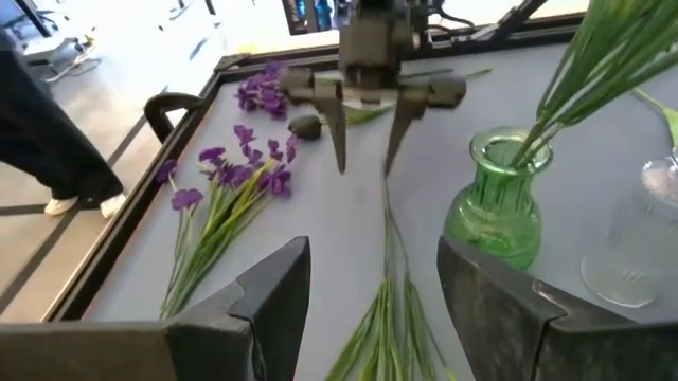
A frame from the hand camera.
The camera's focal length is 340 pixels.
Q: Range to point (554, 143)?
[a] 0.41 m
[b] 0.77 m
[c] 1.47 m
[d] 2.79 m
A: [a] 0.41 m
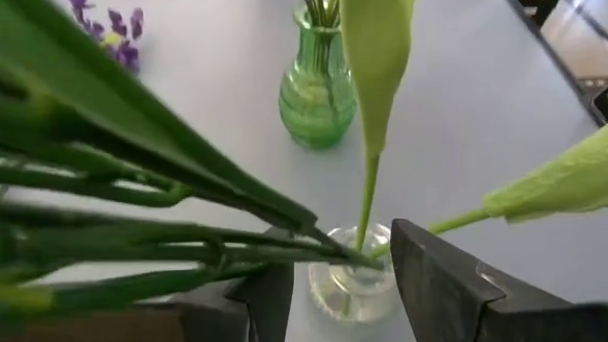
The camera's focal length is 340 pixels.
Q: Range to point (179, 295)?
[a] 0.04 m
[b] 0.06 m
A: [b] 0.06 m
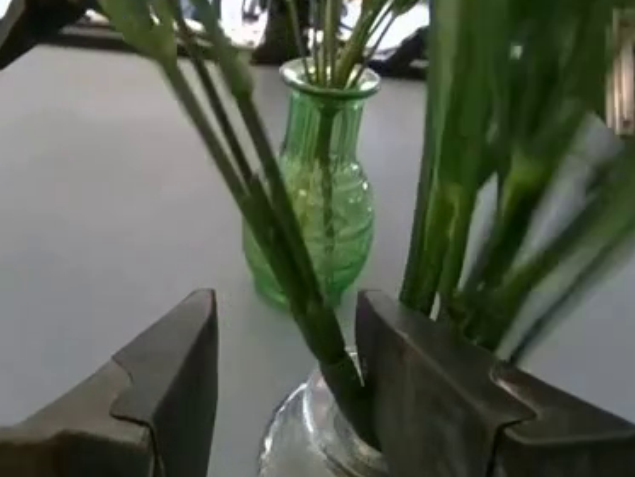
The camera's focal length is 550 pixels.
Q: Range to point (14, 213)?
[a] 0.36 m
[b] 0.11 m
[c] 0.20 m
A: [a] 0.36 m
